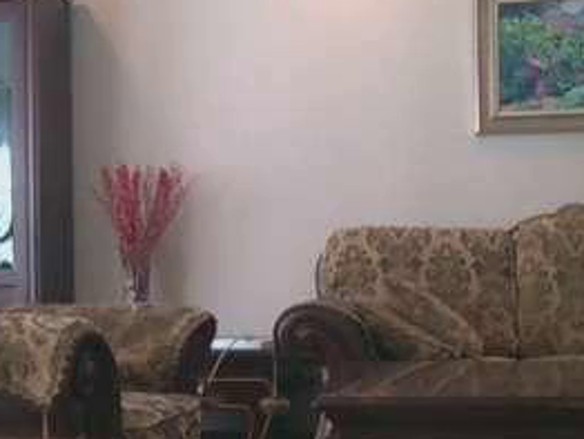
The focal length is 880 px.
Operator: Is the spot at <174, 391> nearer to the point the photo was taken from than the spot at <290, 61>?
Robot: Yes.
Operator: Please tell me the depth of the spot at <277, 148> as seen from the camera.
Robot: Roughly 387 centimetres from the viewpoint.
Operator: Distance from the spot at <203, 121> to the spot at <143, 99>?
Robot: Looks like 29 centimetres.
Operator: depth of the spot at <103, 166>
Robot: It's about 396 centimetres away.
